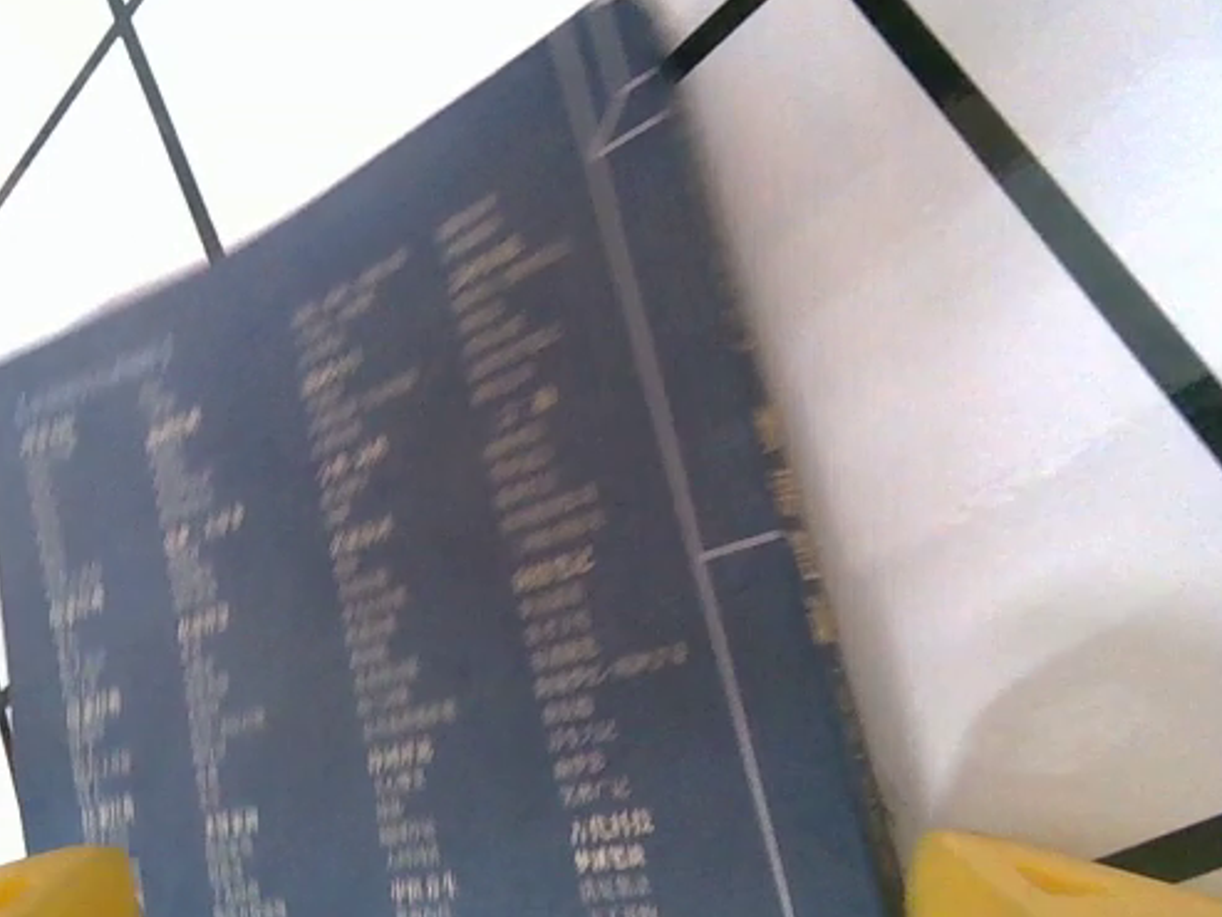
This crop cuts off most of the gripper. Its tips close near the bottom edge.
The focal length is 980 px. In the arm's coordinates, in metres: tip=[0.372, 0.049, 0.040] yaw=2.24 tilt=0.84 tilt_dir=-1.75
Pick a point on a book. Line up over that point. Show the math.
Book: at (447, 744)
Where the gripper would land: (628, 855)
Error right in the image ≈ -0.025 m
Error up in the image ≈ 0.011 m
Image right, in the arm's axes = (cos(yaw), sin(yaw)) = (cos(2.24), sin(2.24)) = (-0.620, 0.784)
Image up, in the arm's axes = (-sin(yaw), cos(yaw)) = (-0.784, -0.620)
Move = error right × image right + error up × image up = -0.025 × (-0.620, 0.784) + 0.011 × (-0.784, -0.620) = (0.007, -0.026) m
Goal = tip + move = (0.372, 0.049) + (0.007, -0.026) = (0.379, 0.023) m
Length of the move = √(0.007² + (-0.026)²) = 0.027 m
Lined up already (within 0.02 m)? 0.027 ≥ 0.02, so no
